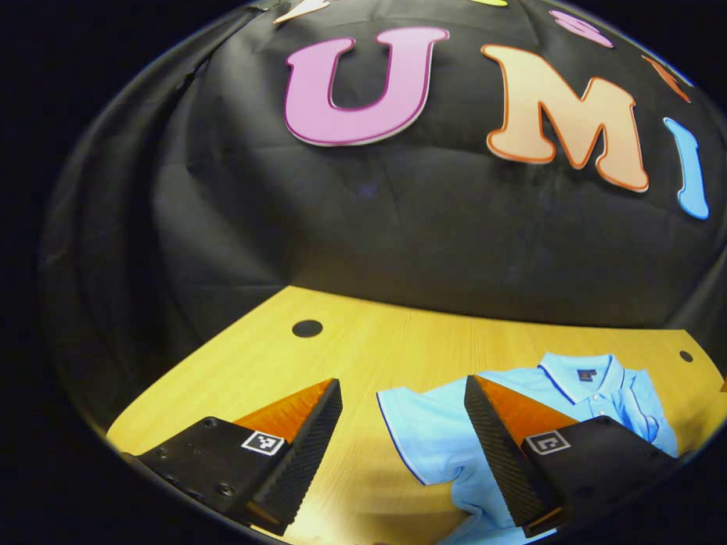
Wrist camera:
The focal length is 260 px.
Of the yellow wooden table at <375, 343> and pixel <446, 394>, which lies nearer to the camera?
pixel <446, 394>
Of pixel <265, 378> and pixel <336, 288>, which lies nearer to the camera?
pixel <265, 378>
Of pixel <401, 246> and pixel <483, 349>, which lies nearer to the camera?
pixel <483, 349>
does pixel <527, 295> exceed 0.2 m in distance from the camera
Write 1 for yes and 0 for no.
1
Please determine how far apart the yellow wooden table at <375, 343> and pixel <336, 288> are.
about 0.175 m
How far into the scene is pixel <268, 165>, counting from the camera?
about 0.415 m
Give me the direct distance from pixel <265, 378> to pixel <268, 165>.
about 0.410 m
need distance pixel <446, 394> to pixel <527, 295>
about 0.256 m
